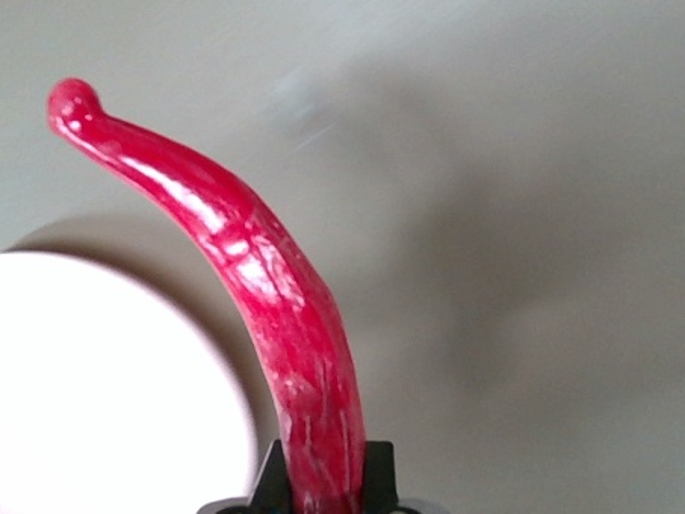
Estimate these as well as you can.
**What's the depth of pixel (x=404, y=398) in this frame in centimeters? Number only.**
29.9

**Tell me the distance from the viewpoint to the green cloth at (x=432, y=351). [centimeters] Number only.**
Not visible.

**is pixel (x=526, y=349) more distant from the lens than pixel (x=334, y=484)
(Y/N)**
Y.

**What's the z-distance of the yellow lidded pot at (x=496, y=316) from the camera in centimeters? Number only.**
Not in this picture.

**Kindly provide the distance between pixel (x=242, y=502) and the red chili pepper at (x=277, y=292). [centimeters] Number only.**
4.9

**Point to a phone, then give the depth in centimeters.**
Not in frame.

